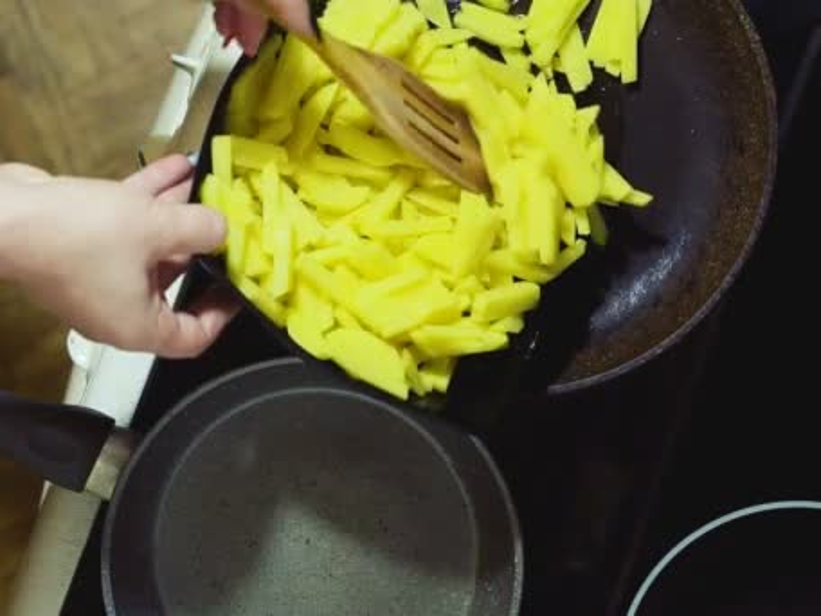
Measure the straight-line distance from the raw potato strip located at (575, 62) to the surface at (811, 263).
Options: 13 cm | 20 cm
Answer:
20 cm
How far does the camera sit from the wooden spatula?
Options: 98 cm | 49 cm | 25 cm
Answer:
98 cm
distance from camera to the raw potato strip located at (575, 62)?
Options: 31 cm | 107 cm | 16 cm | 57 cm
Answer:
107 cm
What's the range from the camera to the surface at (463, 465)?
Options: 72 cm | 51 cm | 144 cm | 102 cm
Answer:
102 cm
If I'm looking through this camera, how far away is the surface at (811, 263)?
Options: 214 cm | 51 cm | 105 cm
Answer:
105 cm
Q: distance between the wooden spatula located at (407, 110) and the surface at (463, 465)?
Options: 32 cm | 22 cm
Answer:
22 cm
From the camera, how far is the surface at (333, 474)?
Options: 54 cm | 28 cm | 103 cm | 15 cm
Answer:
103 cm
